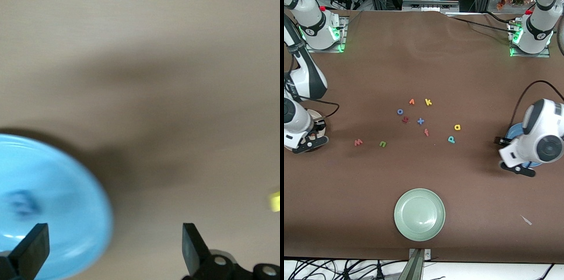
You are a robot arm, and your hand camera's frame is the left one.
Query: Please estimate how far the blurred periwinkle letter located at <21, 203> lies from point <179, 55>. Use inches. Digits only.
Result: 8.6
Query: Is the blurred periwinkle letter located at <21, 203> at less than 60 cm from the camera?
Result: Yes.
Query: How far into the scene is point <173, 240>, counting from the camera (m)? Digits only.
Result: 0.288
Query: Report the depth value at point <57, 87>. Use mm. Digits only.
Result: 202
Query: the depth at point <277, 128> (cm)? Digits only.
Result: 23.8
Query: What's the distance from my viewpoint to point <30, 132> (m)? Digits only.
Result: 0.215
